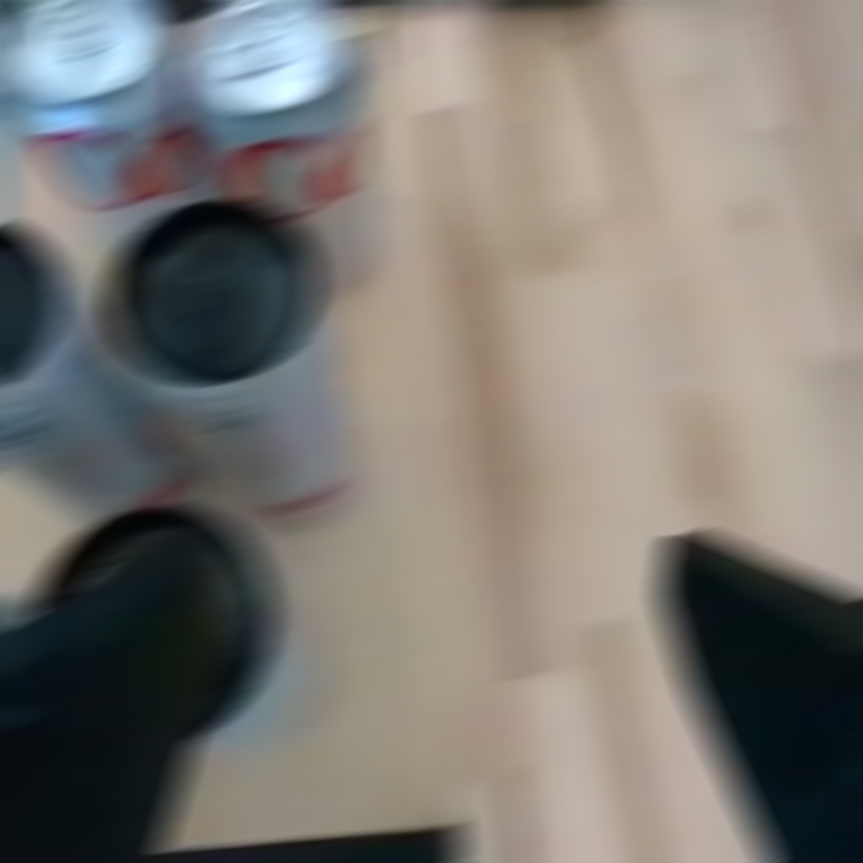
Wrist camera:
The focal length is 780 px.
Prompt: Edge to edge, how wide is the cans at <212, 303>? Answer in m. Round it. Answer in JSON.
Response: {"result_m": 0.05}

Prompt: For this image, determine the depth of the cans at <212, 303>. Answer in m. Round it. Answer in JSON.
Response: {"result_m": 0.20}

